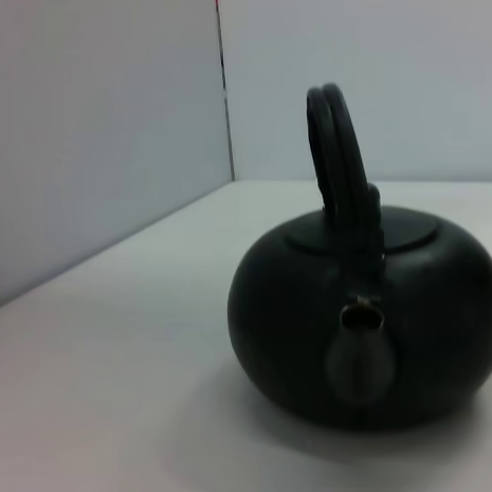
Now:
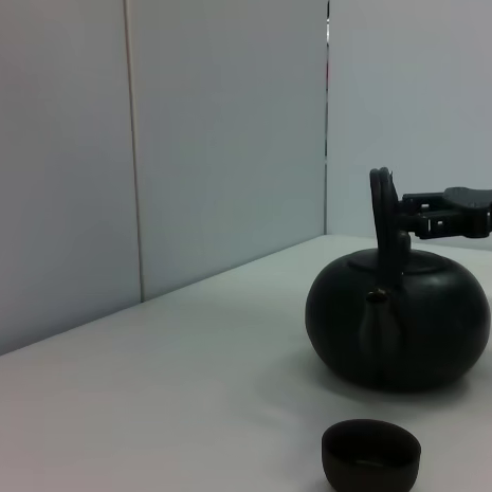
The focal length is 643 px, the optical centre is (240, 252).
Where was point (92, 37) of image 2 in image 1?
out of view
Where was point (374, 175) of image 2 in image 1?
[316, 97]
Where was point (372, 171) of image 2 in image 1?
[312, 92]
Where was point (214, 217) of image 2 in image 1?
[85, 177]
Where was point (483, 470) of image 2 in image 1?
out of view
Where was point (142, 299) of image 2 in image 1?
out of view
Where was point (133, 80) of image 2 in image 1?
out of view
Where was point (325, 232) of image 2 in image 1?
[233, 177]
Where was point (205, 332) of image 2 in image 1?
[84, 352]
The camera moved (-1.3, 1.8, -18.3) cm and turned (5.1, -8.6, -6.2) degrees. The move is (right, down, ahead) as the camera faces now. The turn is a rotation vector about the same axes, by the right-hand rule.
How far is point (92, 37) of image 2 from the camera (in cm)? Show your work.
In image 1: out of view, so can't triangulate
Depth by eye ≈ 59.8 cm
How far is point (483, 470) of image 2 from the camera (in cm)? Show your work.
In image 1: out of view, so can't triangulate
Depth by eye ≈ 36.9 cm
